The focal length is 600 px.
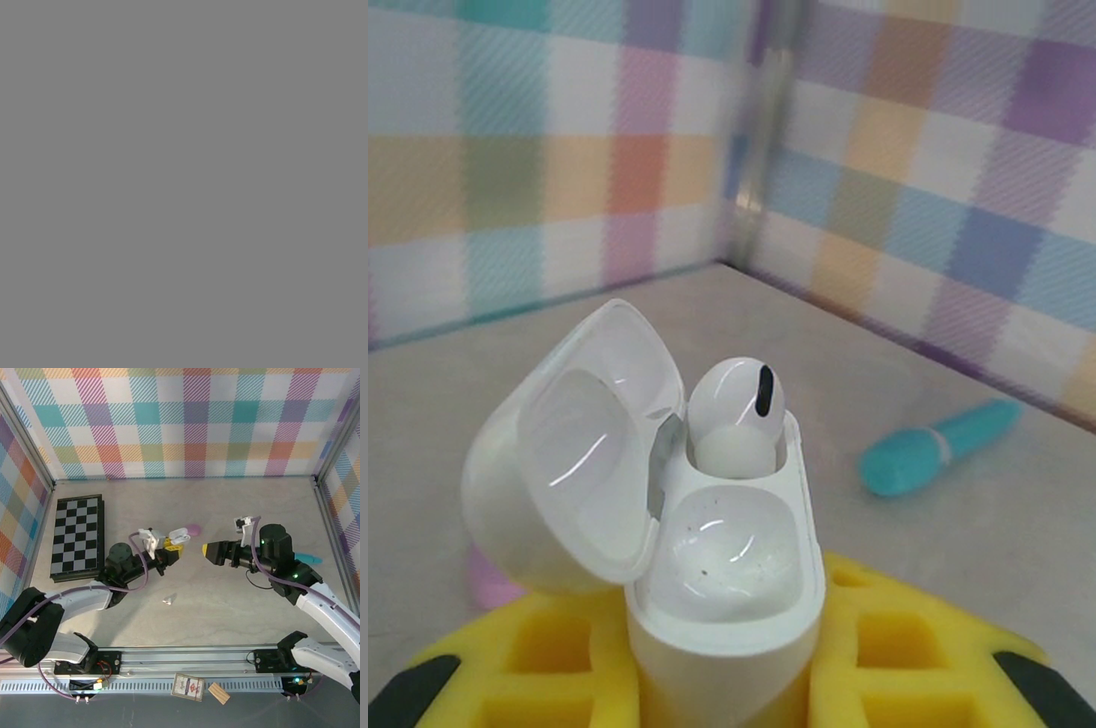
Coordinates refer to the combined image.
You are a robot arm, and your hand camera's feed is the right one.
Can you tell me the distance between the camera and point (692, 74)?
2.281ft

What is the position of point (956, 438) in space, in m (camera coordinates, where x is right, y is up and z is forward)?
(0.183, -0.061, 0.490)

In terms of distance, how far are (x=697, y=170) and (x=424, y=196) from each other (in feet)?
1.197

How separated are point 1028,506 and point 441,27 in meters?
0.602

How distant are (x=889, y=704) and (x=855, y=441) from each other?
46.7 centimetres

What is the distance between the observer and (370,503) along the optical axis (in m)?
0.350

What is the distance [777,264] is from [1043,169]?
36.7cm

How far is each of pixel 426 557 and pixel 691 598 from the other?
32.5 cm

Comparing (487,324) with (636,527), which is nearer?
(636,527)

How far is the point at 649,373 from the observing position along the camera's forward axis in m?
0.094

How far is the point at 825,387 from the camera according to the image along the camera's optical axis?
586 mm

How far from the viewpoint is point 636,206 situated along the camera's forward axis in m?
0.713

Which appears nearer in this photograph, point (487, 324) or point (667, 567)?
point (667, 567)

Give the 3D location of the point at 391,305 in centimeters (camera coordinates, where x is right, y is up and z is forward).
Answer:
(-30.2, 5.2, 51.9)

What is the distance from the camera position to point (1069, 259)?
652mm

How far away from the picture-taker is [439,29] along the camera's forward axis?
1.511 feet

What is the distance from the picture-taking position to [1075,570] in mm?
422

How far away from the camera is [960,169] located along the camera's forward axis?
0.696 m

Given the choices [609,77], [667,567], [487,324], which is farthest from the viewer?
[609,77]

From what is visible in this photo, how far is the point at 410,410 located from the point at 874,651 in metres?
0.444

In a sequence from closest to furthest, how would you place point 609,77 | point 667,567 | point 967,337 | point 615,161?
point 667,567
point 609,77
point 615,161
point 967,337

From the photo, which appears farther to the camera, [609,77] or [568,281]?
[568,281]

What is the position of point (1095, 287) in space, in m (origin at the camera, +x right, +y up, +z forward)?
(0.390, 0.082, 0.644)
